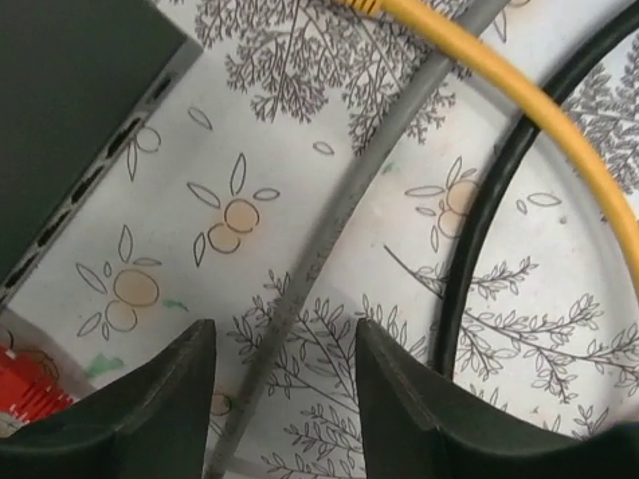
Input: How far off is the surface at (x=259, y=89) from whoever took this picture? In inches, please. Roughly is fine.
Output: 5 in.
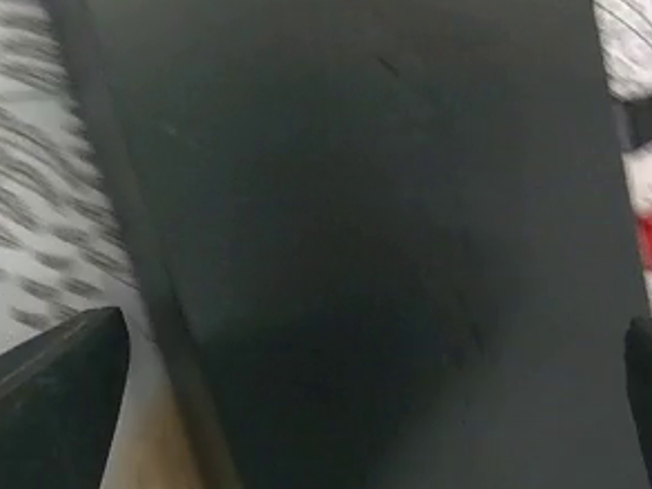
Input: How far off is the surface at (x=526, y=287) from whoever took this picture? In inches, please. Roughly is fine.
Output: 7 in.
